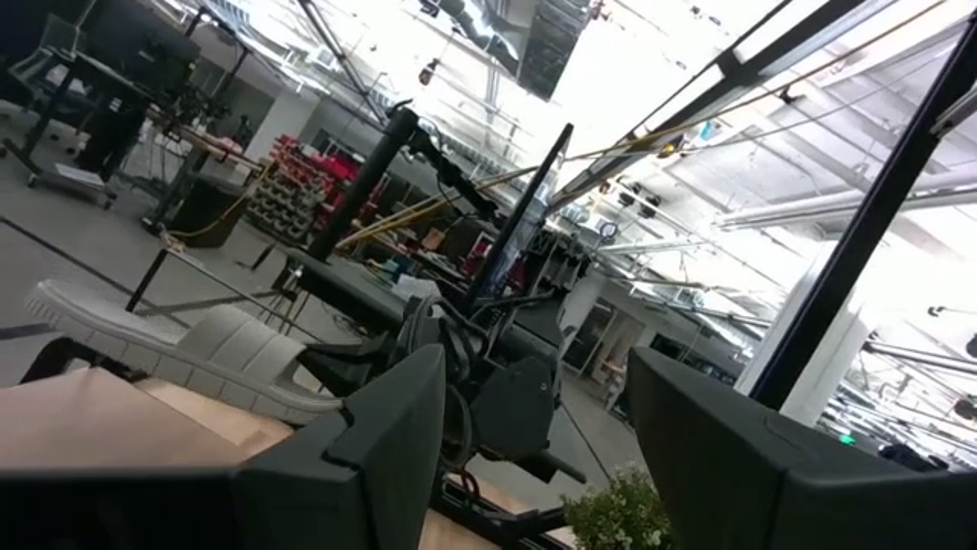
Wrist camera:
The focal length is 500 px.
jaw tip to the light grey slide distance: 34.7 cm.
